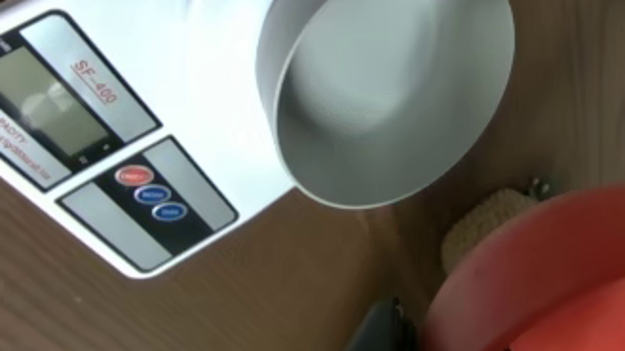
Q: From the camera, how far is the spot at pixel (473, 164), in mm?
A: Close to 446 mm.
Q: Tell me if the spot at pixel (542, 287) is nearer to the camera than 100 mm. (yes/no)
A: yes
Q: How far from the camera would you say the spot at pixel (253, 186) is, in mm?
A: It's 329 mm away.
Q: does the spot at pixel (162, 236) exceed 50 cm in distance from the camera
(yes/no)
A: no
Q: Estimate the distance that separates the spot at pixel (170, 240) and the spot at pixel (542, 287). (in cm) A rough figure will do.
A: Best guess: 28 cm.
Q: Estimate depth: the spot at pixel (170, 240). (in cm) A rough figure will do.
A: I'd estimate 33 cm.
